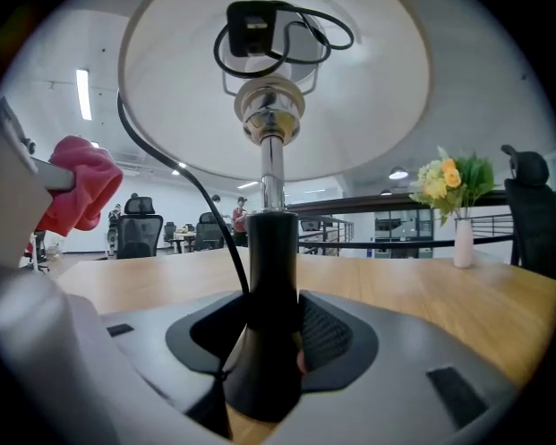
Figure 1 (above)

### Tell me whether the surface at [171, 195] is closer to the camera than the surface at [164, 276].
No.

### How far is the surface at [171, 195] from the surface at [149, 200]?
439.5 centimeters.

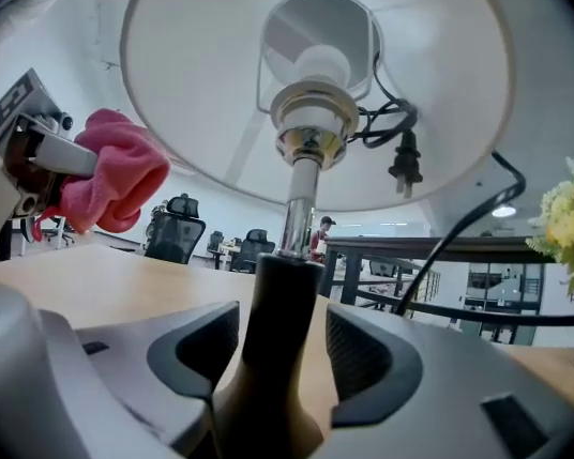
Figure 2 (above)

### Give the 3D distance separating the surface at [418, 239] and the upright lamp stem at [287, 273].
62.4 centimeters.

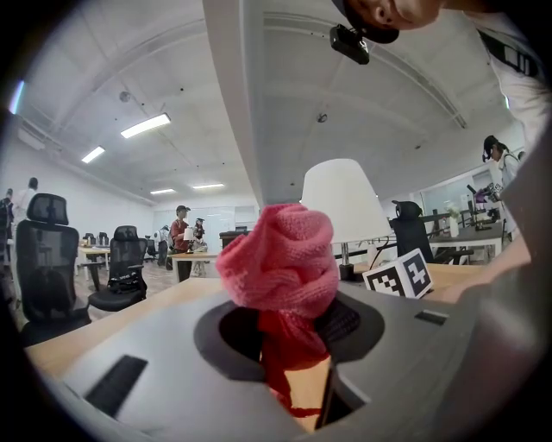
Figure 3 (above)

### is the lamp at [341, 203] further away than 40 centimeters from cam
No.

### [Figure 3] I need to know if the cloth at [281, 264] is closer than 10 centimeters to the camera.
Yes.

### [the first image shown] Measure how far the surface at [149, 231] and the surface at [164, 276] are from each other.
116.3 centimeters.

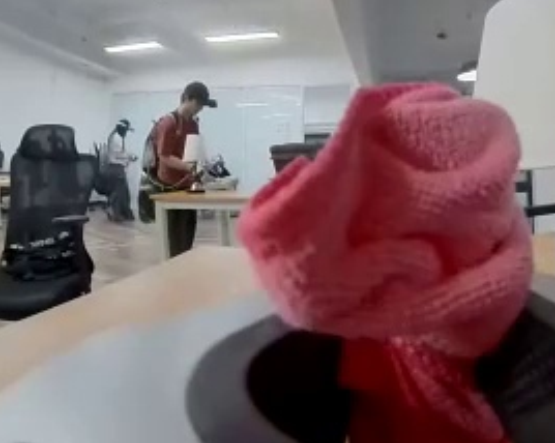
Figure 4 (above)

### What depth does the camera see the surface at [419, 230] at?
6.6 centimeters.

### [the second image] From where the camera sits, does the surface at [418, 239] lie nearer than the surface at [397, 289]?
Yes.

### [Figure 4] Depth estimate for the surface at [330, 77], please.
498.6 centimeters.

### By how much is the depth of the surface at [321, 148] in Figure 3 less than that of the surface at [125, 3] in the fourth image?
95.0 centimeters.

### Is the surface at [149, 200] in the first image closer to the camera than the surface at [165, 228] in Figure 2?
Yes.

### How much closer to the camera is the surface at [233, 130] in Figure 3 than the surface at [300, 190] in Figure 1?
408.1 centimeters.

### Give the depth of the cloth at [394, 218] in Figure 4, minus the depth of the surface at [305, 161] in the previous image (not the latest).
-404.7 centimeters.

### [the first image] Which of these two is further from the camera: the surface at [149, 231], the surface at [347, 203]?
The surface at [149, 231].

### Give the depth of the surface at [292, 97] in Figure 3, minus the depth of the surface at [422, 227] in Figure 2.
-178.7 centimeters.

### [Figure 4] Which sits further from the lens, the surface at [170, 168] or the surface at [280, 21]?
The surface at [280, 21].

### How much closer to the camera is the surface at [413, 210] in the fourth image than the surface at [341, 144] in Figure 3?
323.7 centimeters.

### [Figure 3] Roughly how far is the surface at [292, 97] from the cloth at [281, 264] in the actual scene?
299.4 centimeters.

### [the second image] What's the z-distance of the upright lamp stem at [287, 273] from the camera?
8.2 centimeters.

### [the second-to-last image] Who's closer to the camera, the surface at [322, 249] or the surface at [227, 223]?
The surface at [322, 249].

